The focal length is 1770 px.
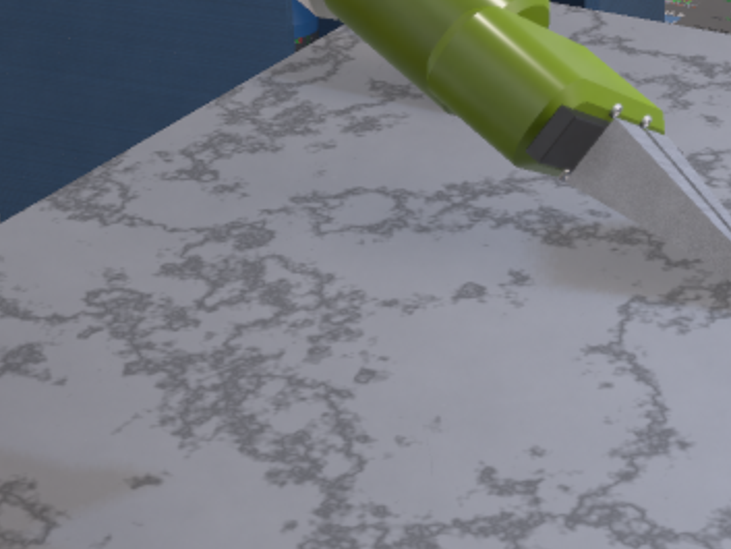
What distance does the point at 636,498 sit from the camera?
66.8 centimetres

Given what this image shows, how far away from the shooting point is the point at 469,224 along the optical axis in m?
0.87

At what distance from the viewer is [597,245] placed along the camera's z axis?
0.85m

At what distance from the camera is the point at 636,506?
66.3cm

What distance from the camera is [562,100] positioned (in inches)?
20.22
